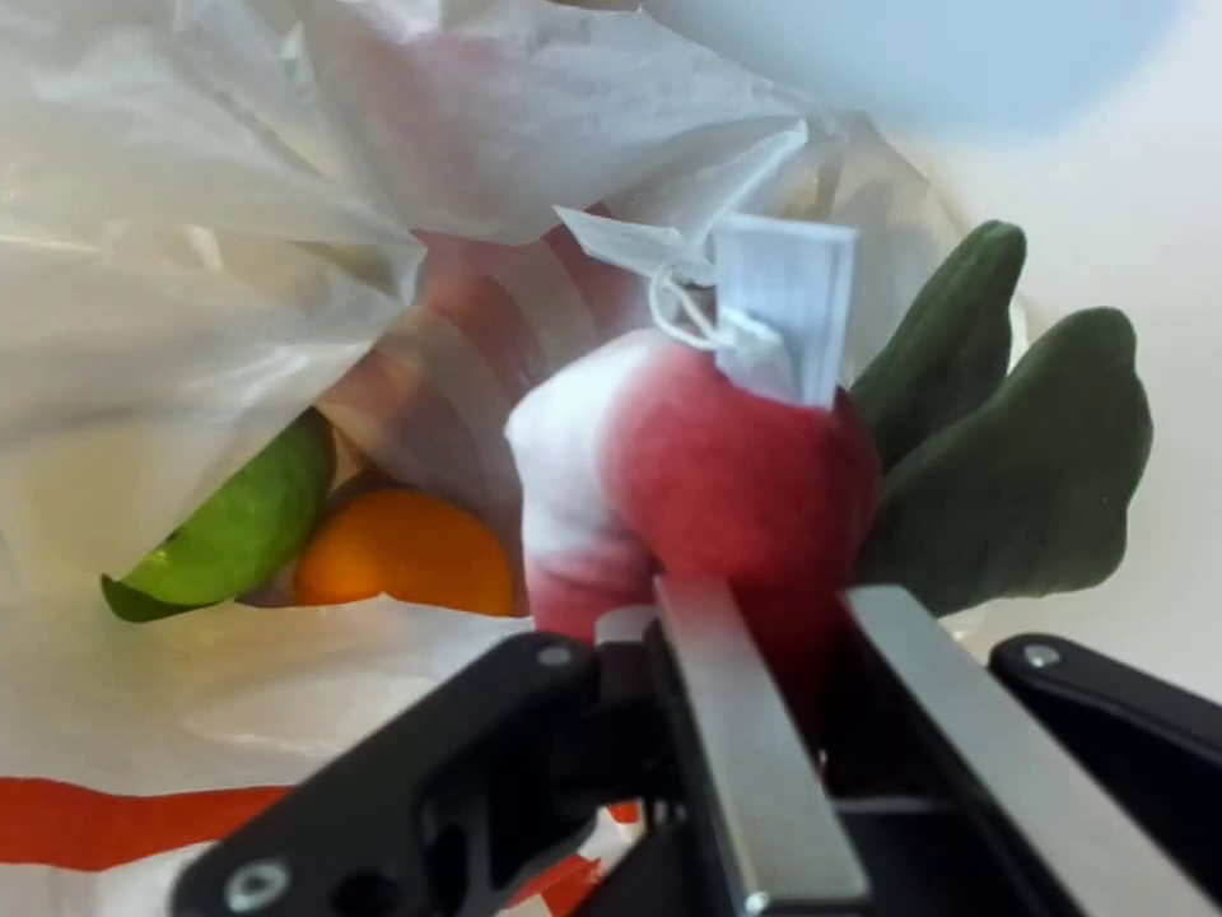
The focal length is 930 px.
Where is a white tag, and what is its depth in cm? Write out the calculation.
Location: (783, 259)
Edges: (767, 396), (787, 220)
Size in pixels = √((787 - 767)² + (396 - 220)²) = 177 px
Physical size ≈ 2.4 cm
Depth = focal length × physical size / size in pixels = 930 × 2.4 / 177 = 12.6 cm
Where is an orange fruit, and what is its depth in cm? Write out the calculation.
Location: (399, 545)
Edges: (308, 544), (505, 556)
Size in pixels = √((505 - 308)² + (556 - 544)²) = 197 px
Physical size ≈ 6.7 cm
Depth = focal length × physical size / size in pixels = 930 × 6.7 / 197 = 31.6 cm
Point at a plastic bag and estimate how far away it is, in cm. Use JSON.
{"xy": [206, 208], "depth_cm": 21.8}
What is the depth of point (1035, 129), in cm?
28.9
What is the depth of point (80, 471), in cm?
24.8
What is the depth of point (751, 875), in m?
0.07
